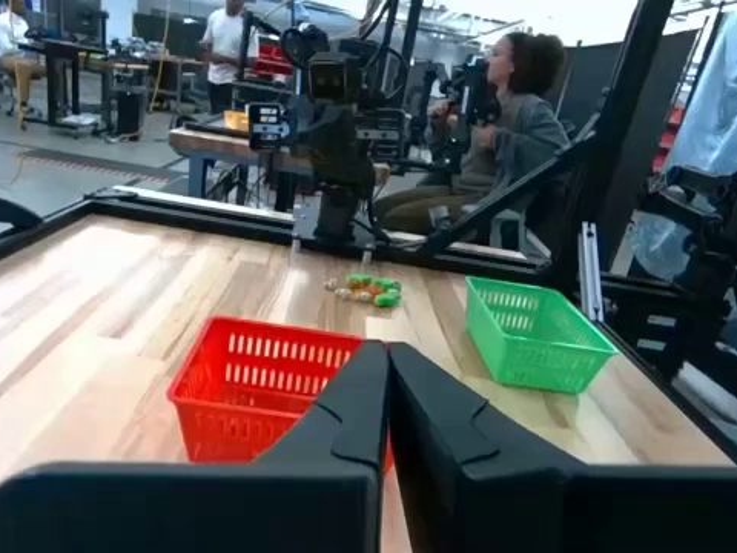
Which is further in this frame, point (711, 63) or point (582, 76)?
point (582, 76)

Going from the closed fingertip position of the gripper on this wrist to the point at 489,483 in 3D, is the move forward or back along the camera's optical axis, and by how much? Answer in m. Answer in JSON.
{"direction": "back", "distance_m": 0.056}

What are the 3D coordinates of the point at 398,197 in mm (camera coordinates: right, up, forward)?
(131, 354, 2244)

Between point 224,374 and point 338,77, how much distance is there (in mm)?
360

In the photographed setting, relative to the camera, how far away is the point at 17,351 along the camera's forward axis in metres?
0.39

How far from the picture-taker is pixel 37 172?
365.9 centimetres

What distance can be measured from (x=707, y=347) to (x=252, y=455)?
0.81 m

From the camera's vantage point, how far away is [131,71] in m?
4.72

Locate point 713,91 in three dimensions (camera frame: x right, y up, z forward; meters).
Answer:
(1.659, 0.892, 2.458)

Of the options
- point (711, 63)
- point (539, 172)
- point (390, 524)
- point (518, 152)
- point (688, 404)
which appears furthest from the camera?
point (711, 63)

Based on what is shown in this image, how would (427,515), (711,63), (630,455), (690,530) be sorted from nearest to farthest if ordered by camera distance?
(690,530), (427,515), (630,455), (711,63)

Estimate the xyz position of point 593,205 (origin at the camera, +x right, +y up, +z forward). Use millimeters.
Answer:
(328, 104, 741)

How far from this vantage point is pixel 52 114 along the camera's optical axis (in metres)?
4.80

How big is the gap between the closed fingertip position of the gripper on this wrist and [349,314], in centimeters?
46.1

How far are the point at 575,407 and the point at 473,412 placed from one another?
1.471ft

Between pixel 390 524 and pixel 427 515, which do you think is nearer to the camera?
pixel 427 515

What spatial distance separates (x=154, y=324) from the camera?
46.6 centimetres

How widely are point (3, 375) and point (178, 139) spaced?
4.817 ft

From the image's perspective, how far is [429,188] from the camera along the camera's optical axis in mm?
2265

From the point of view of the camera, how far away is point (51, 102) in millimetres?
4753

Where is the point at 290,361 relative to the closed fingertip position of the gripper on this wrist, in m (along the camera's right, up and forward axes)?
(-0.067, -0.048, 0.285)

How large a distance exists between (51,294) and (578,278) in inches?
27.54

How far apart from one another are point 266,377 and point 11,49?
5.55 metres

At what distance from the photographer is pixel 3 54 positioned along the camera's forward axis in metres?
4.39

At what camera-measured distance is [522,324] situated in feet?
1.98

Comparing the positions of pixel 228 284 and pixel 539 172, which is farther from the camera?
pixel 539 172

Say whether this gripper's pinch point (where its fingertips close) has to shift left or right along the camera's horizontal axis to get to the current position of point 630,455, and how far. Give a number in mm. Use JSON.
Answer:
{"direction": "right", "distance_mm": 211}
